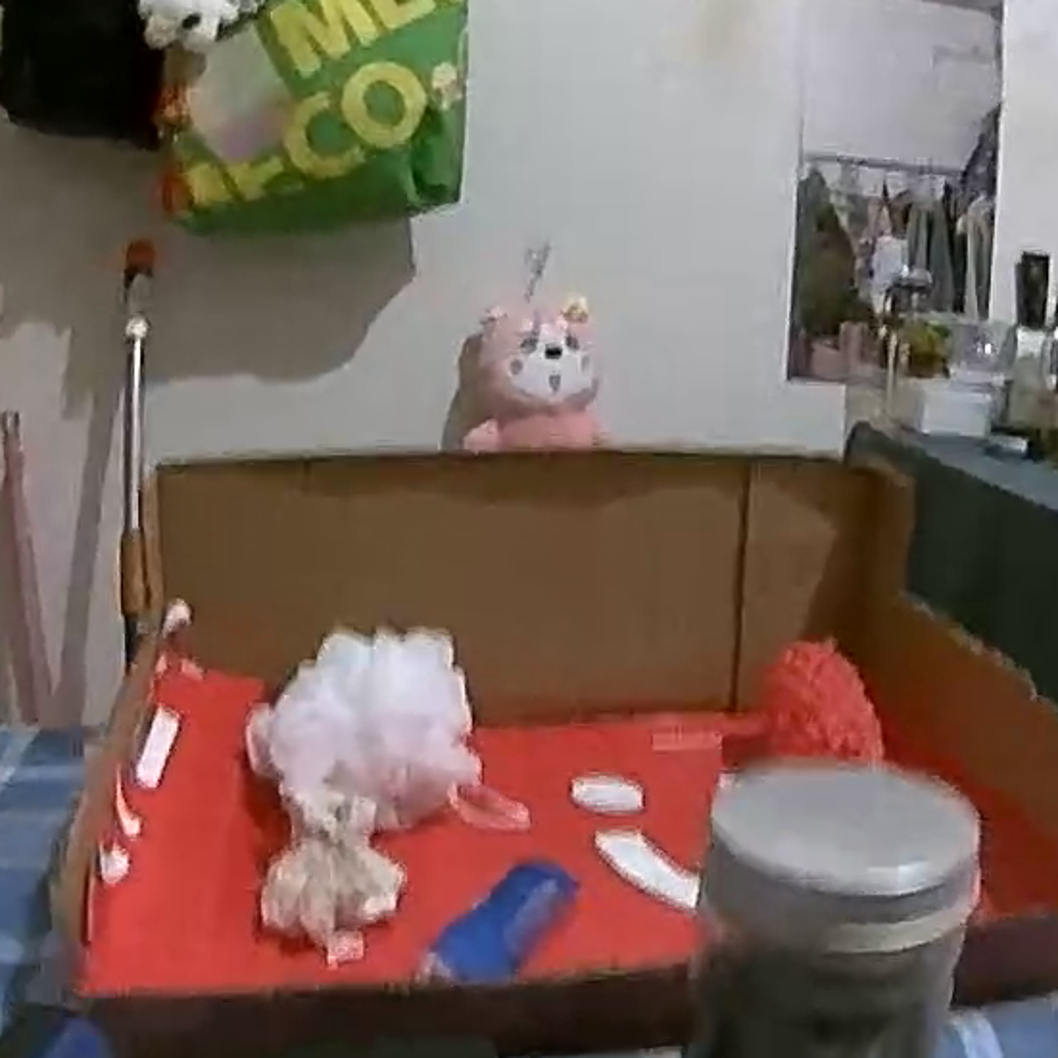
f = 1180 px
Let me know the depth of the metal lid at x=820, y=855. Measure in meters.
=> Around 0.222 meters.
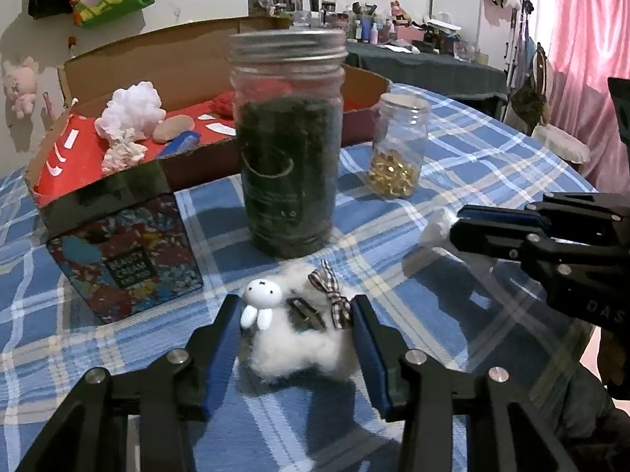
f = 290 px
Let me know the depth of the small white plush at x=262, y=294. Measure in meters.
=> Around 0.114 meters.
